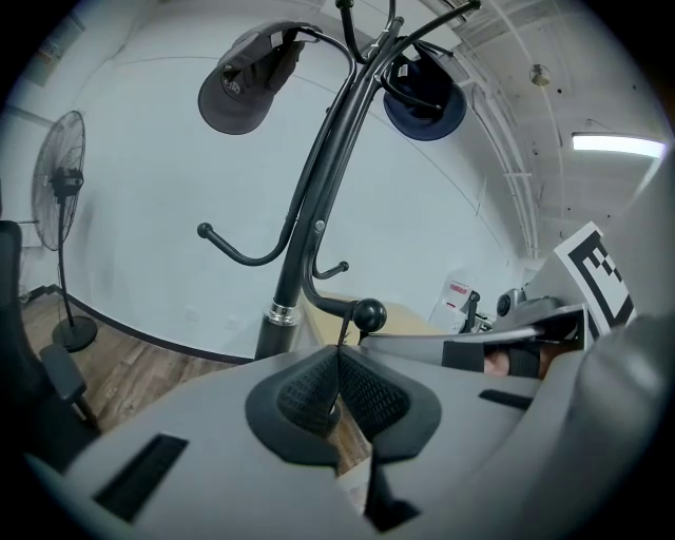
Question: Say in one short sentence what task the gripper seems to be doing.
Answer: The gripper seems to be hanging caps on a coat rack or taking them off it.

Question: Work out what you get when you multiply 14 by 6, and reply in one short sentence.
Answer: Multiplying 14 by 6 gives 84.

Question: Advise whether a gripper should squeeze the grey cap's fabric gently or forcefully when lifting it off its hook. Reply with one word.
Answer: Gently

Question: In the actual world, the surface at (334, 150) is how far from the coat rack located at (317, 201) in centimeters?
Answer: 7.1 cm

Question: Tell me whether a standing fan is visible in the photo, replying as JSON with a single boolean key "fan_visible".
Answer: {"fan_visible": true}

